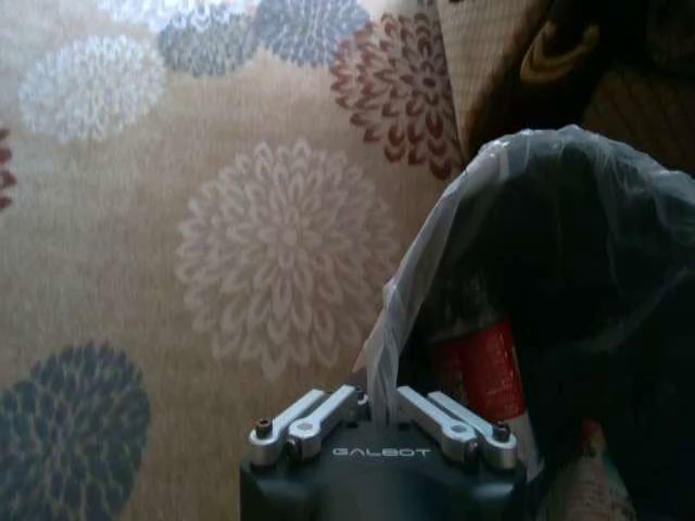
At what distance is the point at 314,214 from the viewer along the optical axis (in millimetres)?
659

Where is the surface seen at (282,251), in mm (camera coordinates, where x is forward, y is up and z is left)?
(625, 15, 121)

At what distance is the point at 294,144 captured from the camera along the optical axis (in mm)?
720

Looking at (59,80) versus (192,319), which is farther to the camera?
(59,80)

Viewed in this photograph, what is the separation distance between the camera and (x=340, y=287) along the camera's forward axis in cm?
61.0

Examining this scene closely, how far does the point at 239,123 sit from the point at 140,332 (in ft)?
1.19

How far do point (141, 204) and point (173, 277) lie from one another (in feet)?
0.43

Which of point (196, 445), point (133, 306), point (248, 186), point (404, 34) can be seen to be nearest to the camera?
point (196, 445)

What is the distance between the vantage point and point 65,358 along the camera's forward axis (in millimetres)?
536

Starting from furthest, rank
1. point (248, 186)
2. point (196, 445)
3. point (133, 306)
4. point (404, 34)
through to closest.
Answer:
point (404, 34)
point (248, 186)
point (133, 306)
point (196, 445)

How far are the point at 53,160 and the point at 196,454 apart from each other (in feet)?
1.65

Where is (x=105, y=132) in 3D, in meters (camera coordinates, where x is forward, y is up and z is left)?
(0.684, 0.189, 0.479)

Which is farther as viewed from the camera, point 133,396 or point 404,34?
point 404,34

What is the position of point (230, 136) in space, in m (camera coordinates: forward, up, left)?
(0.713, 0.191, 0.244)

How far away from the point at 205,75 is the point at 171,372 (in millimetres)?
494

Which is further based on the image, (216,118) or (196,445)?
(216,118)

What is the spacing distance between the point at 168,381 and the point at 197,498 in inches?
5.35

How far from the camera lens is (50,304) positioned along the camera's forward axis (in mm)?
551

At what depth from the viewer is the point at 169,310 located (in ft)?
1.87

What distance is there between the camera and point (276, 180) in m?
0.68

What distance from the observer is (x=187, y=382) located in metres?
0.53

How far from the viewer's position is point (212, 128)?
0.72 m

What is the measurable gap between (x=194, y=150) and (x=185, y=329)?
282 mm
